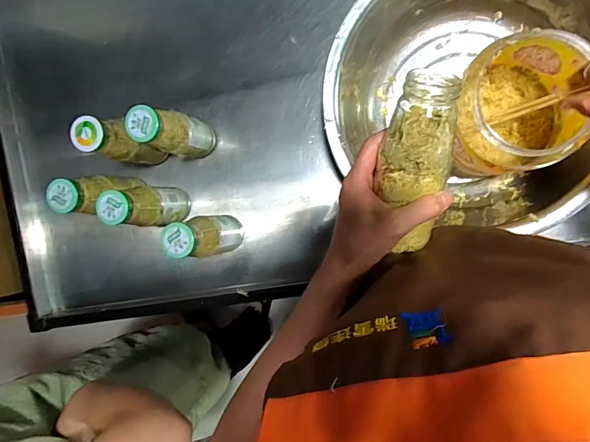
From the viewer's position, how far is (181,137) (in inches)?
23.29

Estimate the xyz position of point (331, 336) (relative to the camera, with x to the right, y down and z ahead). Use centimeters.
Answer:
(2.1, 6.6, 22.0)

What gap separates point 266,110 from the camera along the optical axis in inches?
26.24

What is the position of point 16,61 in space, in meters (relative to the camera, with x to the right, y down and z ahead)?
(-0.503, -0.291, 0.745)

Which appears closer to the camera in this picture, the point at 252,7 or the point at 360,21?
the point at 360,21

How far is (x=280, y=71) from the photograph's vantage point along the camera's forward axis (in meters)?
0.66

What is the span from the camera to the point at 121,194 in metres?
0.57

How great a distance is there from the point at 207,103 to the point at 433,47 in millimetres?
389

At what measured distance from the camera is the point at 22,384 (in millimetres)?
609

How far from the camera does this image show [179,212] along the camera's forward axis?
672 millimetres

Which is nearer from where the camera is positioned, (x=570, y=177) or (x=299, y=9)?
(x=570, y=177)

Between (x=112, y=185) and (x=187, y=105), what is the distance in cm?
18.1

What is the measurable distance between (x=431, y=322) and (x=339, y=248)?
145 millimetres

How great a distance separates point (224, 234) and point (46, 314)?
1.373ft

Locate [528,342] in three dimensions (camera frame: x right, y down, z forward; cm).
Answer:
(11.2, 5.8, 17.6)

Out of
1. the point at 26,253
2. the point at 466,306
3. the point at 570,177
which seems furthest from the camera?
the point at 26,253

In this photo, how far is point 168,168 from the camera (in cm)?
73.1

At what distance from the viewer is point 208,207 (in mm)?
717

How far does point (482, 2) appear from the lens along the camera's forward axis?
544 millimetres

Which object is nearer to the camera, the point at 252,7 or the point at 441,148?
the point at 441,148

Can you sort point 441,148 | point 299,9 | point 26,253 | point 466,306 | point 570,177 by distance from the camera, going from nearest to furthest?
point 466,306
point 441,148
point 570,177
point 299,9
point 26,253

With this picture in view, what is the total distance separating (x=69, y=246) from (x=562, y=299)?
81.2 centimetres

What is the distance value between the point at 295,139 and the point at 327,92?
0.457ft
